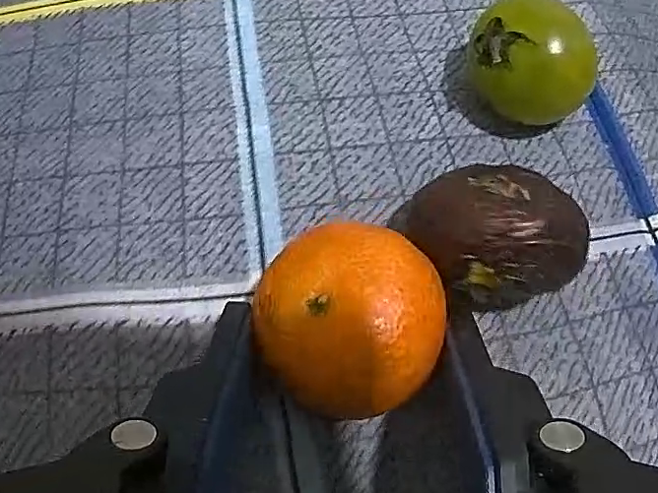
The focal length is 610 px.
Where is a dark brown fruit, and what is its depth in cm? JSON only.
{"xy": [502, 235], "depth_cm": 11.9}
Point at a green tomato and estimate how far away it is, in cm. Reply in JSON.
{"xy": [530, 48], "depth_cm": 14.8}
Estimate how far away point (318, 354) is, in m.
0.098
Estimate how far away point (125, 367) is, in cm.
12.1
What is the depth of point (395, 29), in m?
0.189
